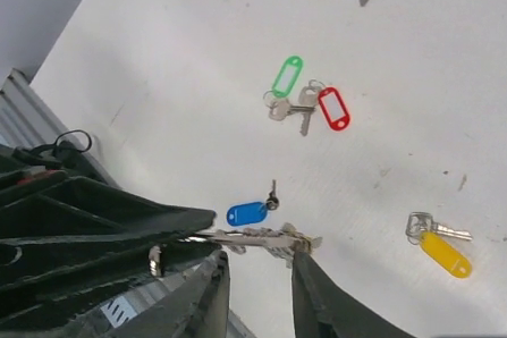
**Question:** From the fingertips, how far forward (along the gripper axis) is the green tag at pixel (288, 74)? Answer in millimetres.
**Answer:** about 330 millimetres

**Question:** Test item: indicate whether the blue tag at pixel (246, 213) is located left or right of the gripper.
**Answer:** left

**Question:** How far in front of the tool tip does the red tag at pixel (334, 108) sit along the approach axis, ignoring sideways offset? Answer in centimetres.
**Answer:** about 27.6 centimetres

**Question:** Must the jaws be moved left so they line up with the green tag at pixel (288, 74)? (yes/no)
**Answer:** no

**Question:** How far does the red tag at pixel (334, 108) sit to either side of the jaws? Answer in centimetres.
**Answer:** right: 7.0 centimetres

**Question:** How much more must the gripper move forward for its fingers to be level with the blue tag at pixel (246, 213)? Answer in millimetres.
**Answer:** about 208 millimetres

